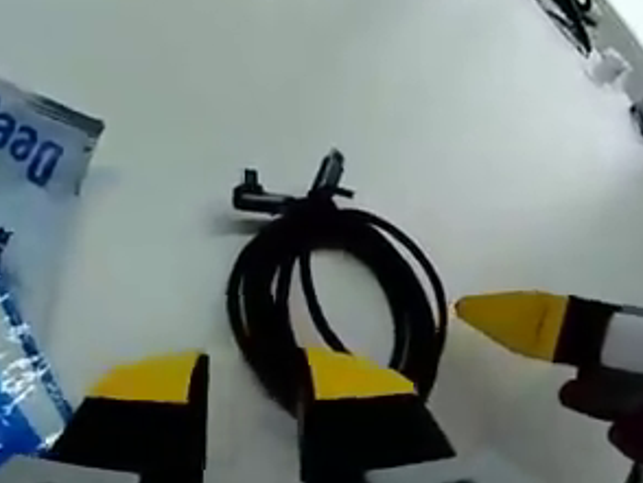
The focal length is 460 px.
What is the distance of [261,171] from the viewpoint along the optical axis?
8.56 inches

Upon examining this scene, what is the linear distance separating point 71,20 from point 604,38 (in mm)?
2384

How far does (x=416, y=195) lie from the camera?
283mm

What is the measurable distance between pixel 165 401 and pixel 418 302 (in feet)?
0.511

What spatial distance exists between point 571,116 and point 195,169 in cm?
63.8

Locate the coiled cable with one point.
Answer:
(331, 287)

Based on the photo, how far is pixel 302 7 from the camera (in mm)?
308

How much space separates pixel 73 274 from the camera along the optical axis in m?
0.147

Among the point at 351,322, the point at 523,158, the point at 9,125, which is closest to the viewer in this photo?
the point at 9,125

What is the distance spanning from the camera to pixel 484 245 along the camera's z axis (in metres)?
0.305

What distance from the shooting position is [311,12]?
0.310m

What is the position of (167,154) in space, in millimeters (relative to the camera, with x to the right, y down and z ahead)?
(-67, -37, 190)

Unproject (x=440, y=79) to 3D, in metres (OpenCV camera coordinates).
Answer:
(0.109, -0.138, 0.383)

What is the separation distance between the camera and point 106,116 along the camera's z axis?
0.178 m

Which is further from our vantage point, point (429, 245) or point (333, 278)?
point (429, 245)

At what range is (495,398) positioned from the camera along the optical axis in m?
0.250

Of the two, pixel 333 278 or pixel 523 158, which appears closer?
pixel 333 278

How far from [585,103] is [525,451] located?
732 millimetres
